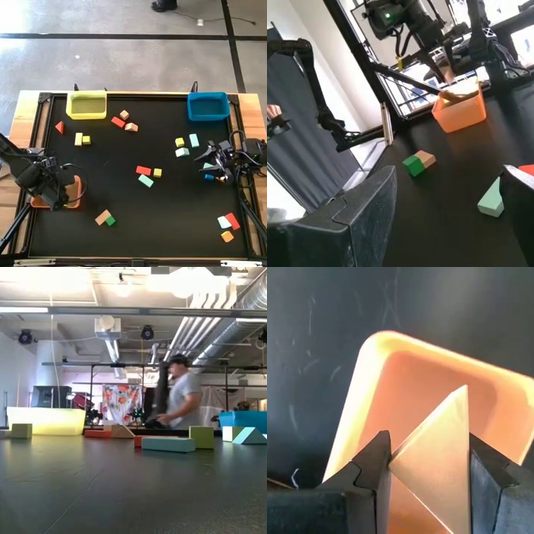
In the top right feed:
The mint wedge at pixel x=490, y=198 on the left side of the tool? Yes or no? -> No
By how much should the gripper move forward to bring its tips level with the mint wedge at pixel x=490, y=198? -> Roughly 18.0cm.
